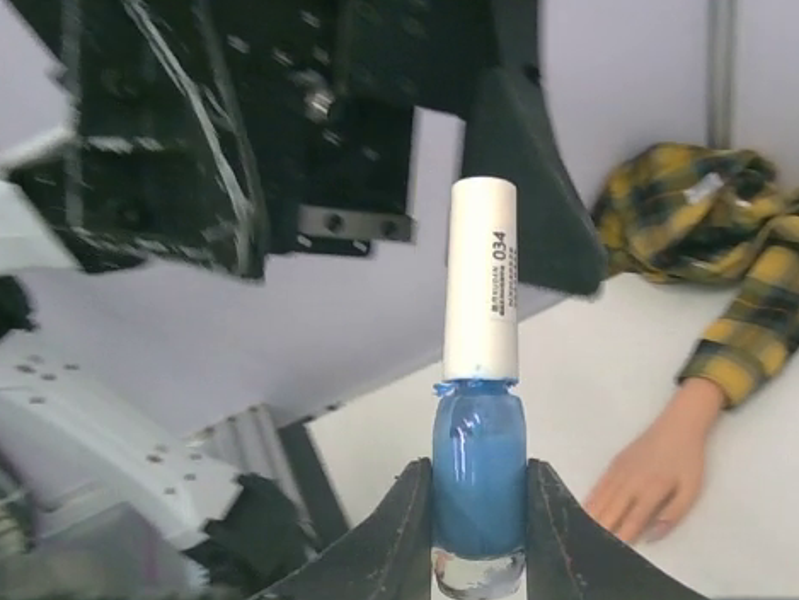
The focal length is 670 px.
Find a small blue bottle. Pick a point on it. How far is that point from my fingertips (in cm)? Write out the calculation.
Where the fingertips would meet: at (481, 477), depth ≈ 14.9 cm
Small blue bottle: at (479, 432), depth ≈ 13.2 cm
Forward = object depth - fingertip depth = 13.2 - 14.9 = -1.7 cm
Right of the fingertips ≈ 0.0 cm
Down from the fingertips ≈ -1.1 cm
Distance = √(forward² + right² + down²) = √((-1.7)² + 0.0² + (-1.1)²) = 2.0 cm
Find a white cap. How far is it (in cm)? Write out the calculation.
Pixel: (482, 283)
Edge pixels: (481, 178), (481, 377)
Span in the image = 377 - 178 = 199 px
Real span ≈ 4.3 cm
Depth = focal length · real span / span in the image = 670 · 4.3 / 199 = 14.5 cm
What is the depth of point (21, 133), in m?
0.603
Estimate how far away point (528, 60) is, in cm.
20.0
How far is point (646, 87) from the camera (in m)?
0.863
